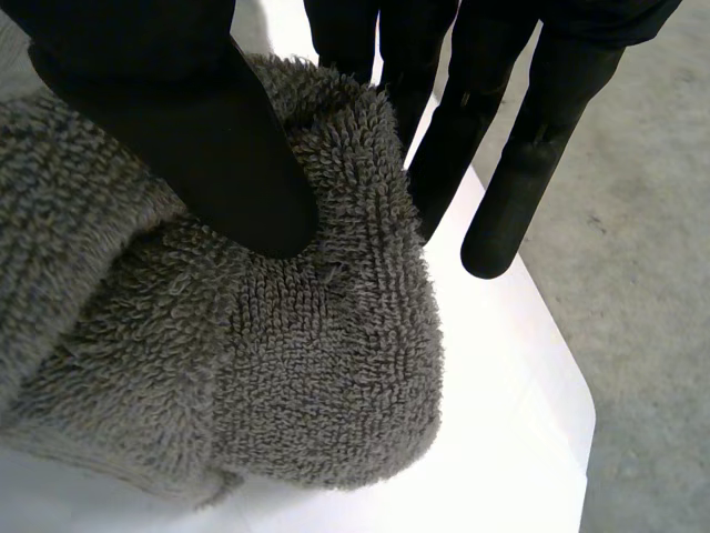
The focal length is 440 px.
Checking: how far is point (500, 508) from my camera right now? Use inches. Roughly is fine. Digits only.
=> 12
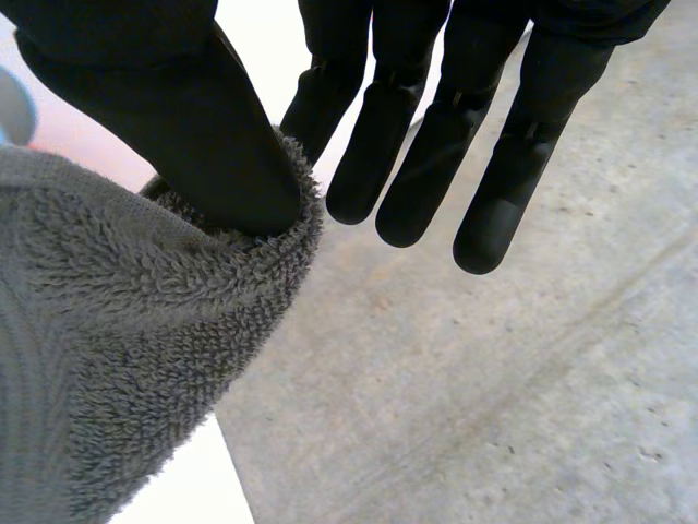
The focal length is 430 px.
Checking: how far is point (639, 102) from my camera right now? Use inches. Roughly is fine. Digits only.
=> 32
